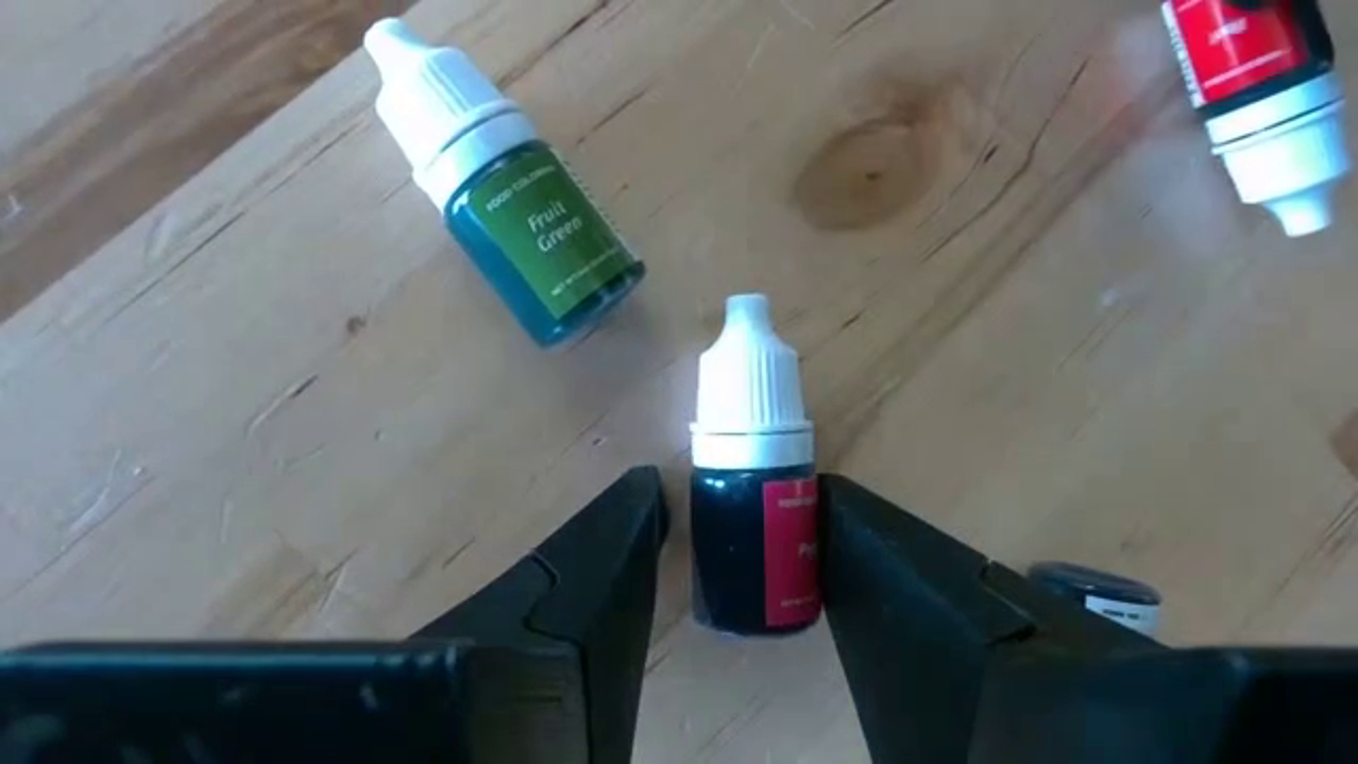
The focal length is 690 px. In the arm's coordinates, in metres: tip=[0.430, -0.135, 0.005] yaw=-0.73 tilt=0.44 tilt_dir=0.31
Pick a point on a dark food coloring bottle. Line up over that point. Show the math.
Dark food coloring bottle: pixel (754, 521)
Where the gripper would land: (746, 506)
Gap right in the picture: about -0.006 m
Gap up in the picture: about 0.002 m
Picture right, in the arm's axes = (cos(yaw), sin(yaw)) = (cos(-0.73), sin(-0.73)) = (0.745, -0.667)
Picture up, in the arm's axes = (-sin(yaw), cos(yaw)) = (0.667, 0.745)
Move = gap right * picture right + gap up * picture up = -0.006 * (0.745, -0.667) + 0.002 * (0.667, 0.745) = (-0.003, 0.005) m
Goal = tip + move = (0.430, -0.135) + (-0.003, 0.005) = (0.427, -0.130) m
Length of the move = sqrt((-0.003)^2 + 0.005^2) = 0.006 m
Lined up before the move (within 0.02 m)? 0.006 < 0.02, so yes
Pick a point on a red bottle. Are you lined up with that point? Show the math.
Red bottle: pixel (1252, 88)
Where the gripper would land: (746, 506)
Gap right in the picture: about 0.081 m
Gap up in the picture: about 0.067 m
Picture right, in the arm's axes = (cos(yaw), sin(yaw)) = (cos(-0.73), sin(-0.73)) = (0.745, -0.667)
Picture up, in the arm's axes = (-sin(yaw), cos(yaw)) = (0.667, 0.745)
Move = gap right * picture right + gap up * picture up = 0.081 * (0.745, -0.667) + 0.067 * (0.667, 0.745) = (0.105, -0.004) m
Goal = tip + move = (0.430, -0.135) + (0.105, -0.004) = (0.535, -0.139) m
Length of the move = sqrt(0.105^2 + (-0.004)^2) = 0.105 m
Lined up (within 0.02 m)? 0.105 >= 0.02, so no
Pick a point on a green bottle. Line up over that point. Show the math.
Green bottle: pixel (520, 213)
Where the gripper would land: (746, 506)
Gap right in the picture: about -0.035 m
Gap up in the picture: about 0.040 m
Picture right, in the arm's axes = (cos(yaw), sin(yaw)) = (cos(-0.73), sin(-0.73)) = (0.745, -0.667)
Picture up, in the arm's axes = (-sin(yaw), cos(yaw)) = (0.667, 0.745)
Move = gap right * picture right + gap up * picture up = -0.035 * (0.745, -0.667) + 0.040 * (0.667, 0.745) = (0.001, 0.053) m
Goal = tip + move = (0.430, -0.135) + (0.001, 0.053) = (0.431, -0.082) m
Length of the move = sqrt(0.001^2 + 0.053^2) = 0.053 m
Lined up before the move (within 0.02 m)? 0.053 >= 0.02, so no
